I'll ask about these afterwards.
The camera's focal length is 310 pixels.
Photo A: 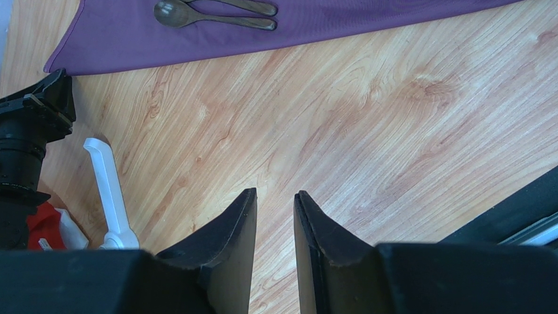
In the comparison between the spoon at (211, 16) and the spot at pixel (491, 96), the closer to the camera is the spot at pixel (491, 96).
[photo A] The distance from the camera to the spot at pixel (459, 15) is 25 cm.
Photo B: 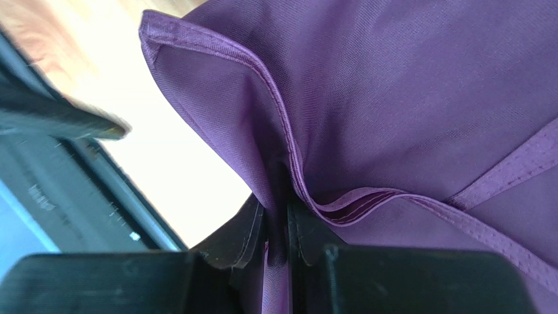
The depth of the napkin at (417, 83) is 11 cm.
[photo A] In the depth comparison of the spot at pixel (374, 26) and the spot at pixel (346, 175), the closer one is the spot at pixel (374, 26).
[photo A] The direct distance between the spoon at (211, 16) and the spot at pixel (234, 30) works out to 3 cm.
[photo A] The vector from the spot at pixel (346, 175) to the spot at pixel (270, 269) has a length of 17 cm.
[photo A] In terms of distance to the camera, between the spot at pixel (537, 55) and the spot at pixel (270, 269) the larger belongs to the spot at pixel (270, 269).
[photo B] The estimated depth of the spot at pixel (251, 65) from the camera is 11 cm.
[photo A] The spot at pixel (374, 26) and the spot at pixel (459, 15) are 7 cm apart.
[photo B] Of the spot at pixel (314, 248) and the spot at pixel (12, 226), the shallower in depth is the spot at pixel (314, 248).
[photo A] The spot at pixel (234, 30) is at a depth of 34 cm.
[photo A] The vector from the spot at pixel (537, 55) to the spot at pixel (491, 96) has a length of 4 cm.
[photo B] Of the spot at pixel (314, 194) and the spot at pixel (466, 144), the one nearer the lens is the spot at pixel (466, 144).
